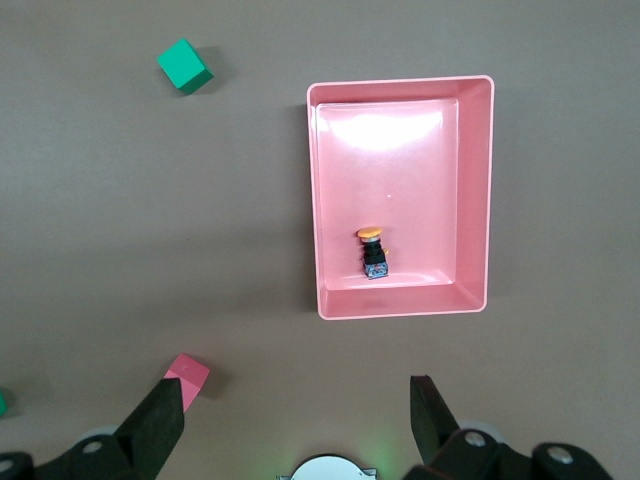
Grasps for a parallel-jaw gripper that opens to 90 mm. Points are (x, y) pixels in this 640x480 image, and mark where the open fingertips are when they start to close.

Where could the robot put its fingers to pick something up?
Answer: [[356, 254], [388, 248]]

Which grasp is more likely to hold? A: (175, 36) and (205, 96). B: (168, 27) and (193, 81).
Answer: A

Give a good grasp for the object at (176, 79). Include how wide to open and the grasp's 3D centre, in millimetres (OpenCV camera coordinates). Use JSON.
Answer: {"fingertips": [[169, 83], [208, 54]], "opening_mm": 71, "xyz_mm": [-193, -250, 555]}

